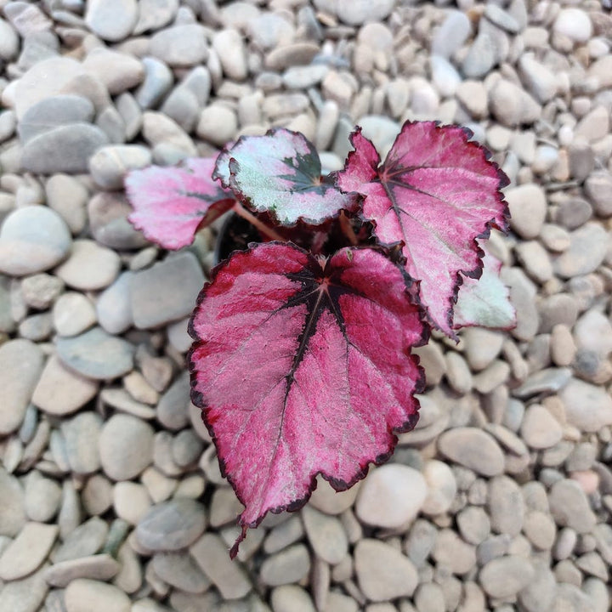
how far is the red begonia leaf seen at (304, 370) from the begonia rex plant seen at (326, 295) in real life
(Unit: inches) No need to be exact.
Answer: My estimate is 1 inch.
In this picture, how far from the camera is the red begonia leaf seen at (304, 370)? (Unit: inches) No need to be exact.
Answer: The depth is 10 inches.
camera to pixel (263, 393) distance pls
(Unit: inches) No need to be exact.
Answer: The camera is 10 inches from pixel (263, 393).
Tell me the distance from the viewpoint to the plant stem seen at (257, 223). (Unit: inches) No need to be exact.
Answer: 13 inches from the camera.
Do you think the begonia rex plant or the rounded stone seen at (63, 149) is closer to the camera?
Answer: The begonia rex plant sits closer.
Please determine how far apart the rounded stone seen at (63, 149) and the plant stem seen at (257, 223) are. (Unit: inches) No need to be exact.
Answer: Just about 5 inches.
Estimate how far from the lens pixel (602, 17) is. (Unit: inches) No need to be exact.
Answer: It's about 20 inches away.
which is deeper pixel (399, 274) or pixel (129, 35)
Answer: Pixel (129, 35) is further.
